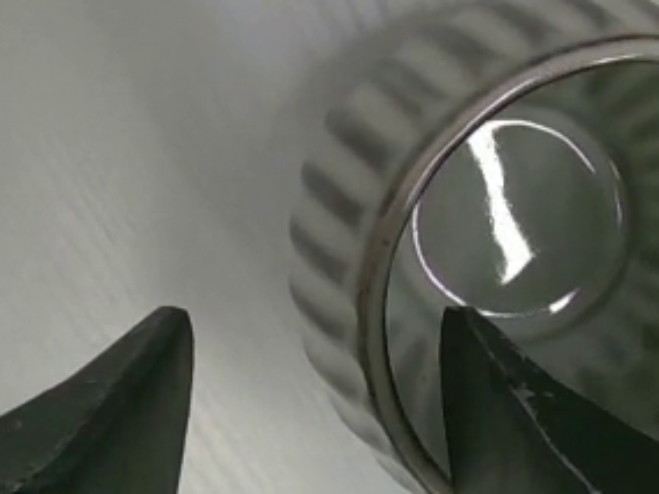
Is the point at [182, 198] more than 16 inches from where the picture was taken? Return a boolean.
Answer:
false
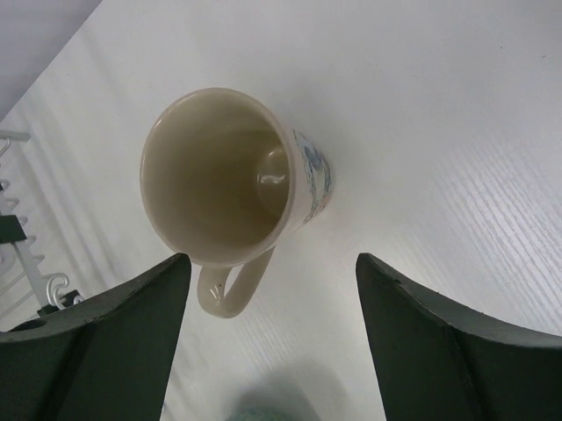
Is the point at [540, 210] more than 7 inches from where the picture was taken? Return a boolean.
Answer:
true
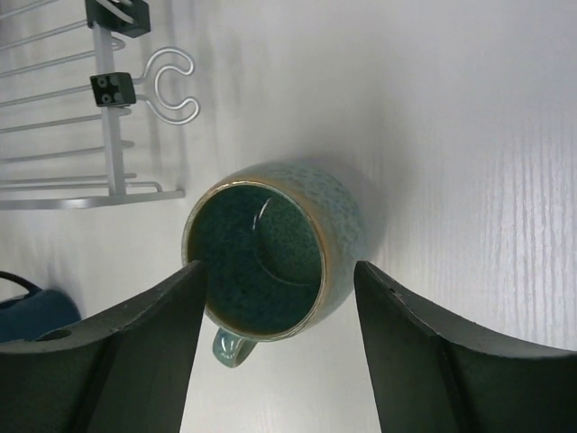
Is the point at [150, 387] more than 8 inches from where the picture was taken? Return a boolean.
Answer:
false
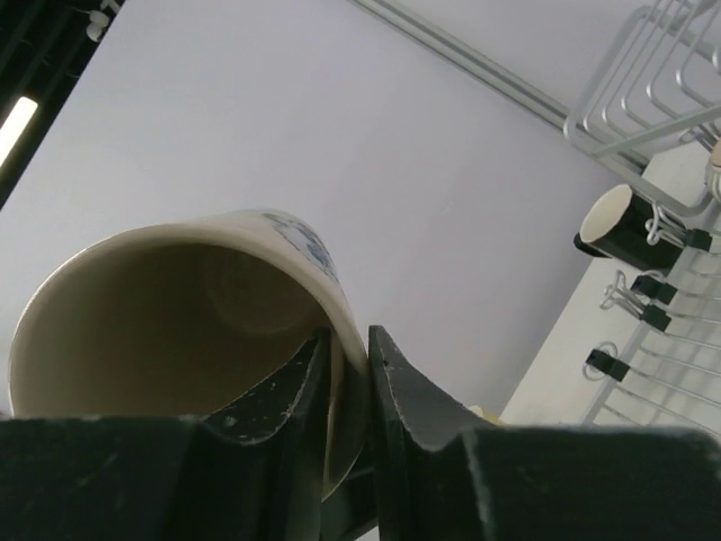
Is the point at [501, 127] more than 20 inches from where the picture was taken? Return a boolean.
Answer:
true
